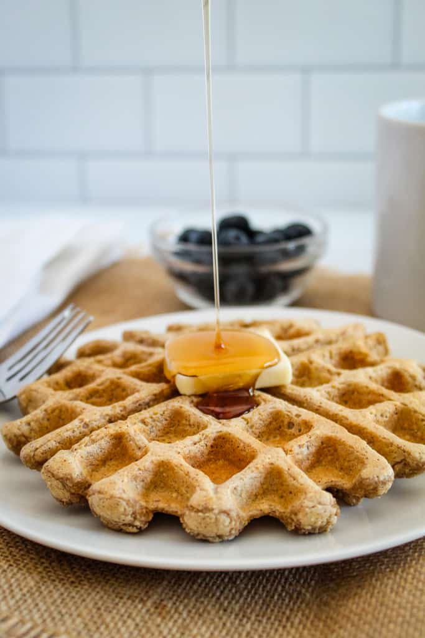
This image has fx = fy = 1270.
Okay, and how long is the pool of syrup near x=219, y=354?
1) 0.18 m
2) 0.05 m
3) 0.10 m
2) 0.05 m
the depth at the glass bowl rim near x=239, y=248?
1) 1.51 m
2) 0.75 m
2) 0.75 m
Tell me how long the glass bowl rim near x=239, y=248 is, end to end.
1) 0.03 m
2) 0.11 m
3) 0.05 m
2) 0.11 m
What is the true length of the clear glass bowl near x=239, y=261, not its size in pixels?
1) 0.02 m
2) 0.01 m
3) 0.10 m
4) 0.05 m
3) 0.10 m
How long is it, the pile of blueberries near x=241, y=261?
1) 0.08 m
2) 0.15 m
1) 0.08 m
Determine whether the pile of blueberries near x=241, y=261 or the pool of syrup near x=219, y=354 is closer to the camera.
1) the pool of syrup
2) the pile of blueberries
1) the pool of syrup
